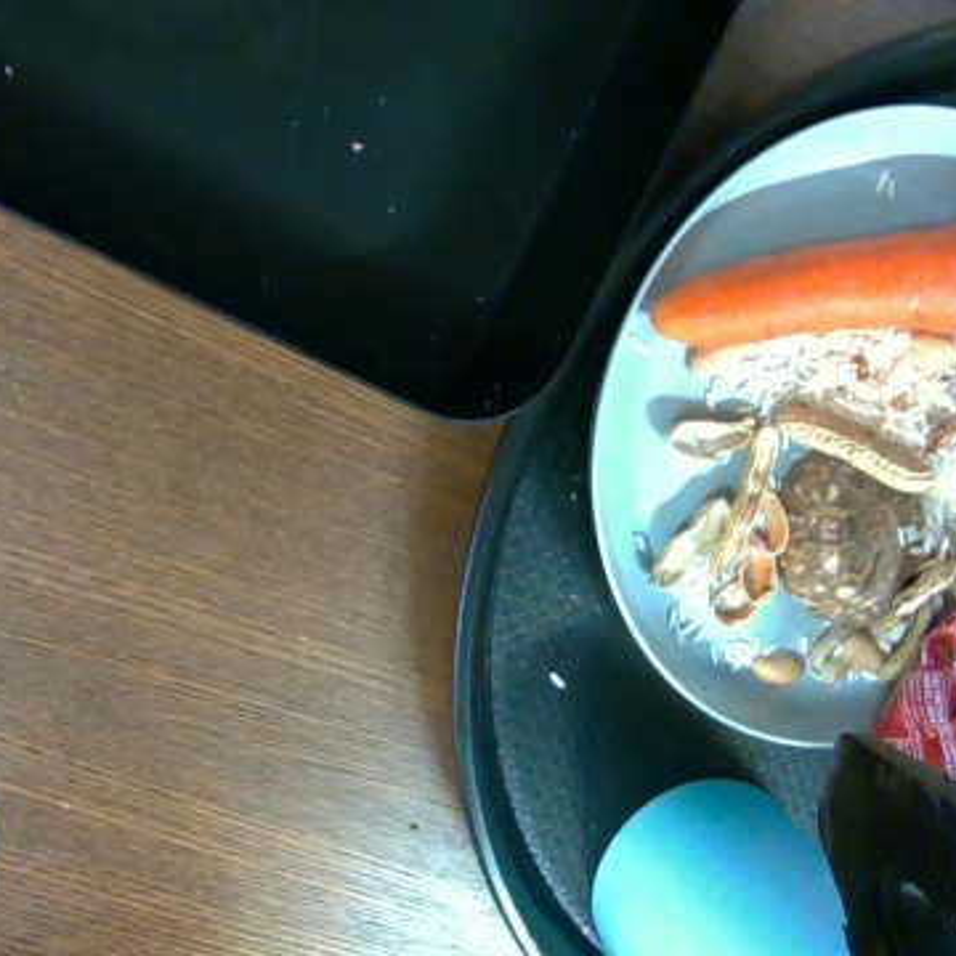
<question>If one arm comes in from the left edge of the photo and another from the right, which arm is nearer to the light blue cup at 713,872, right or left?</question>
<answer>right</answer>
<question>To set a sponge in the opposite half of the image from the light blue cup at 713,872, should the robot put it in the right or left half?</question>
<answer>left</answer>
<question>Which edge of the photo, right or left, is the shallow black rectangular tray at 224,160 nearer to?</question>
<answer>left</answer>
